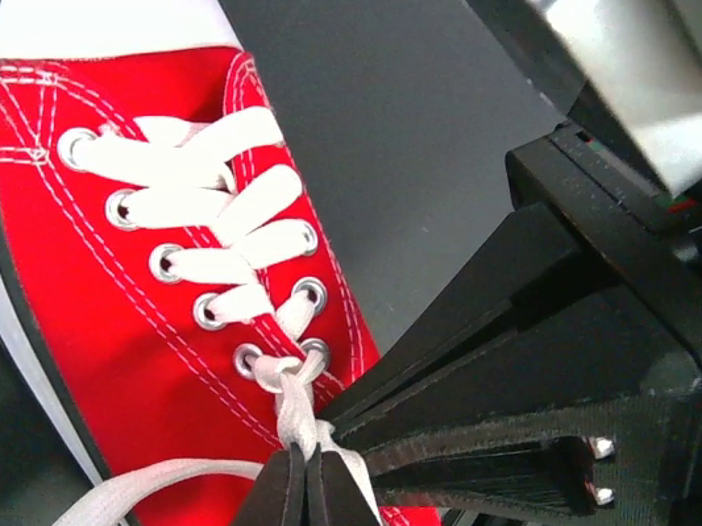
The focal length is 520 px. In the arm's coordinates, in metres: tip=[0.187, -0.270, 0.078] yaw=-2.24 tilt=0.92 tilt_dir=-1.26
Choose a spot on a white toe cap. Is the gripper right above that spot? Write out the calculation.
White toe cap: pixel (102, 12)
Where the gripper would land: (226, 470)
Gap right in the image: about -0.040 m
Gap up in the image: about 0.104 m
Image right, in the arm's axes = (cos(yaw), sin(yaw)) = (cos(-2.24), sin(-2.24)) = (-0.620, -0.784)
Image up, in the arm's axes = (-sin(yaw), cos(yaw)) = (0.784, -0.620)
Move = gap right * image right + gap up * image up = -0.040 * (-0.620, -0.784) + 0.104 * (0.784, -0.620) = (0.106, -0.033) m
New position = tip + move = (0.187, -0.270) + (0.106, -0.033) = (0.293, -0.303) m
Length of the move = sqrt(0.106^2 + (-0.033)^2) = 0.111 m
Lined up (within 0.02 m)? 0.111 >= 0.02, so no
